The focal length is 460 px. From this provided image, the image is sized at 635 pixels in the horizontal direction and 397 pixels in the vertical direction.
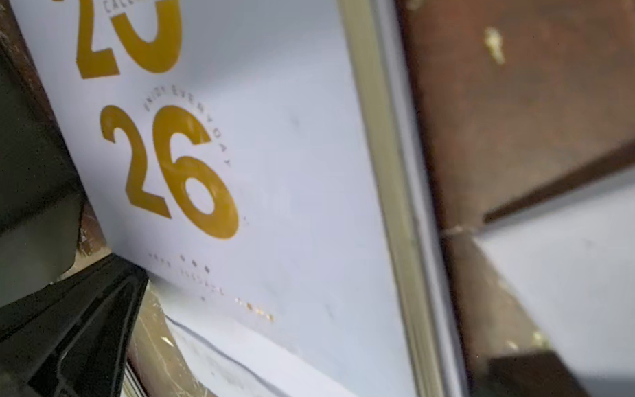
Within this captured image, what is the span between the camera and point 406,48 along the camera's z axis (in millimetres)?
81

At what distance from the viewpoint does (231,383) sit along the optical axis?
209 mm

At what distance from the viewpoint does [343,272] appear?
0.108m

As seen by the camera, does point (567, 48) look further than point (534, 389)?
No

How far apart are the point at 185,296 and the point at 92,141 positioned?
6.8 cm

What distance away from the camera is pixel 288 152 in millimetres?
100

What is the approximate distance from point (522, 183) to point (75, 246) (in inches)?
11.68

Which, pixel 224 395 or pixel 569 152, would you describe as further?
pixel 224 395

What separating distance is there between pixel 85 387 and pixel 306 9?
18.8 cm

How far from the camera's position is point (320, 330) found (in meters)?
0.127

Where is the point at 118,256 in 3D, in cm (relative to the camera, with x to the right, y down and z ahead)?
(-9.2, 2.5, 20.4)

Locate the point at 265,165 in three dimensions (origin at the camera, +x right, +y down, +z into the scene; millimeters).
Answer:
(-13, -7, 107)

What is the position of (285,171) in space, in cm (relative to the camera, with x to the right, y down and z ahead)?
(-0.8, -0.6, 10.4)

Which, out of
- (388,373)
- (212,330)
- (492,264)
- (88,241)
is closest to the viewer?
(492,264)

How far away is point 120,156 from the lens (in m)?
0.154

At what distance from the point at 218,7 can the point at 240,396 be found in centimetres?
16.4

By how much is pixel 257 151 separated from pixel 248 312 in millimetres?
62

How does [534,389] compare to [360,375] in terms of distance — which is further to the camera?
[360,375]

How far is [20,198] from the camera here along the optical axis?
0.207m

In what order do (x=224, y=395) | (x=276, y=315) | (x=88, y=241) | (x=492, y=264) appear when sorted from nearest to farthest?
(x=492, y=264) → (x=276, y=315) → (x=224, y=395) → (x=88, y=241)

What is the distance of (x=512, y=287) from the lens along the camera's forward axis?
0.295 ft

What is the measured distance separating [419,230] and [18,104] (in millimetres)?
228

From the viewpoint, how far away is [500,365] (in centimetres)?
10.4
